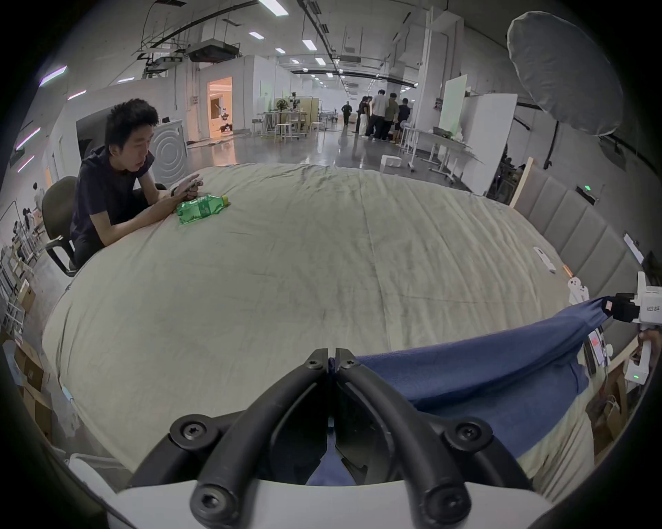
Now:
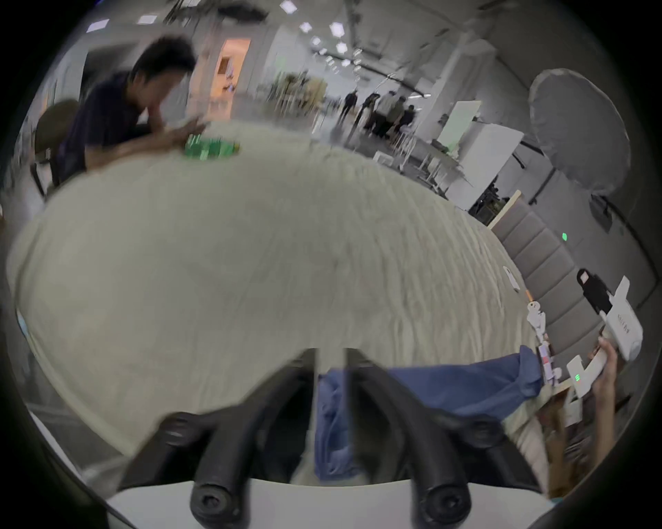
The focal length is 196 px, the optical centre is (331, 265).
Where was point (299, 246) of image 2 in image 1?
[286, 299]
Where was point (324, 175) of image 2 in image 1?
[316, 207]
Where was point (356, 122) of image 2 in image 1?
[356, 131]
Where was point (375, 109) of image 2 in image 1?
[372, 112]
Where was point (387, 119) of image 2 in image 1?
[386, 119]
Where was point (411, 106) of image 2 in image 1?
[404, 100]
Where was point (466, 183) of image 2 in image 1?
[478, 162]
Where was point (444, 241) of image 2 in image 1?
[459, 244]
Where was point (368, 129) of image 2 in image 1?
[370, 135]
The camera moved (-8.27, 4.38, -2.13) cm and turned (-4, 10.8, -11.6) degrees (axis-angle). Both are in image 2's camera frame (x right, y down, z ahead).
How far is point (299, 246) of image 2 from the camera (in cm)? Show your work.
Match in image 1: (286, 299)
Lens distortion: small
Without the rotation = (286, 299) rotated by (4, -10.8, 11.6) degrees = (241, 273)
Parallax in x = 241 - 299 = -58 px
Pixels from centre = 241 - 331 = -90 px
Depth = (focal length * move right - pixels from centre * move ahead) / parallax = (196 * (-8.27) - (-90) * (-2.13)) / (-58) = (-1620.92 - 191.7) / (-58) = -1812.62 / (-58) = 31.3 cm
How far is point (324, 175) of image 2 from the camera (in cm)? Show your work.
Match in image 1: (316, 207)
Lens distortion: small
Without the rotation = (316, 207) rotated by (4, -10.8, 11.6) degrees = (292, 184)
Parallax in x = 292 - 324 = -32 px
Pixels from centre = 292 - 331 = -39 px
Depth = (focal length * move right - pixels from centre * move ahead) / parallax = (196 * (-8.27) - (-39) * (-2.13)) / (-32) = (-1620.92 - 83.07) / (-32) = -1703.99 / (-32) = 53.2 cm
